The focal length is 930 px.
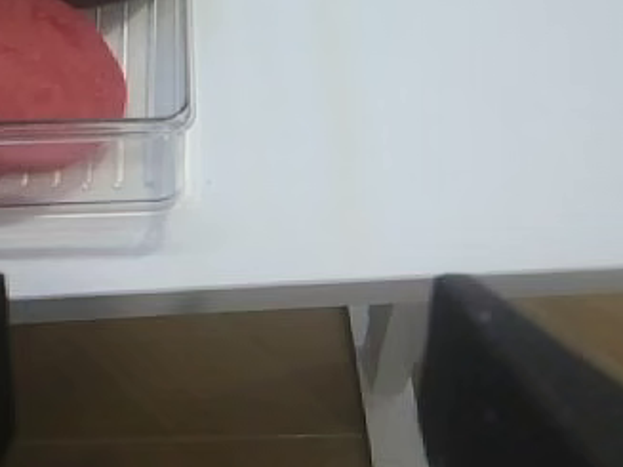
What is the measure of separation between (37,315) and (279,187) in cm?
9.4

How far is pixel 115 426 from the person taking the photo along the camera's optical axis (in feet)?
3.564

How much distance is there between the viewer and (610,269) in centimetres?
32.3

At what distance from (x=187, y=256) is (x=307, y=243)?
1.62 inches

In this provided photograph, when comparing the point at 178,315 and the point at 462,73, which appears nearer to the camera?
the point at 178,315

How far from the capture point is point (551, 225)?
0.331m

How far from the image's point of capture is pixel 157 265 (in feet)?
1.016

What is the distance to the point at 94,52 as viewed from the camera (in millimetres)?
340

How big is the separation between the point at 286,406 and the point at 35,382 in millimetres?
301

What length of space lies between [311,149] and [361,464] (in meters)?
0.802

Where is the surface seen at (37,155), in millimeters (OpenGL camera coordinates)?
(-90, 25, -297)

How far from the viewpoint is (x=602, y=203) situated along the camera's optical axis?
337mm

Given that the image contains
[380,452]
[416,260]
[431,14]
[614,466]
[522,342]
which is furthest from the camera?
[380,452]

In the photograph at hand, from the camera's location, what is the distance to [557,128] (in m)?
0.354

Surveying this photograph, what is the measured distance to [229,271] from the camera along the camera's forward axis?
31.1 centimetres

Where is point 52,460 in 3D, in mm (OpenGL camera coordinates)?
(-294, -256, -1061)

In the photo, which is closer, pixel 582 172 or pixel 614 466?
pixel 614 466

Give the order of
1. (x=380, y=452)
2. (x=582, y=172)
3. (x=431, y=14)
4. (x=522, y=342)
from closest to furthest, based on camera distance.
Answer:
(x=522, y=342)
(x=582, y=172)
(x=431, y=14)
(x=380, y=452)

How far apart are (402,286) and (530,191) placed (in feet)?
0.198

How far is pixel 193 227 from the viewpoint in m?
0.319

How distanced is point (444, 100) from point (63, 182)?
147 millimetres

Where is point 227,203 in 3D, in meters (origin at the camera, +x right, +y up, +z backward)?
(-0.029, 0.011, -0.325)
